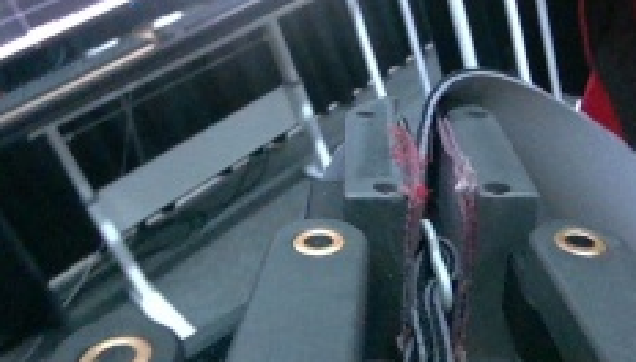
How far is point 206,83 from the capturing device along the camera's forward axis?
2311mm

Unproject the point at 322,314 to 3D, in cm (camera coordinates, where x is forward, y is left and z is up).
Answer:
(6.3, -0.1, -1.4)

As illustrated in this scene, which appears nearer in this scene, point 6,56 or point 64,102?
point 64,102

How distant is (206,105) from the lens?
233.4 centimetres

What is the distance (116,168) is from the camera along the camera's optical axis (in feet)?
7.035

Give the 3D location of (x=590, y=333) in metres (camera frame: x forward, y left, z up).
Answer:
(0.058, -0.027, -0.015)

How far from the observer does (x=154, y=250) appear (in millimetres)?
2221

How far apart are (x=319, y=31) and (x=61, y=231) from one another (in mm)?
1324

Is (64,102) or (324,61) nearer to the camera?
(64,102)

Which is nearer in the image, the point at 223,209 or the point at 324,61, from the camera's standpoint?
the point at 223,209

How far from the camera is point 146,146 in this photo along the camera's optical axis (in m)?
2.220

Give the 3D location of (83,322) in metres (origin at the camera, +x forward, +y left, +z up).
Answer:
(1.959, 0.728, -0.437)

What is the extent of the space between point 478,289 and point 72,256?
2.319m

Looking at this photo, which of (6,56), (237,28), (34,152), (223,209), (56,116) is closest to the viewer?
(56,116)

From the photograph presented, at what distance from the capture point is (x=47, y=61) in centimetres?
163.3

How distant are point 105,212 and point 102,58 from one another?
18.98 inches

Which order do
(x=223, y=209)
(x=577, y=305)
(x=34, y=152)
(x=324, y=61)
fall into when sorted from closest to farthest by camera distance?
(x=577, y=305) → (x=34, y=152) → (x=223, y=209) → (x=324, y=61)

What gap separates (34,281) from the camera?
1671 mm

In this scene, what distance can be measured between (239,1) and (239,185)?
1083mm

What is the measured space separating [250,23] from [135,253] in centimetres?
122.1

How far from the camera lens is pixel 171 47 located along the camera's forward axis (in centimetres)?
123.9

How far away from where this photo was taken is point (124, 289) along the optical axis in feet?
6.719
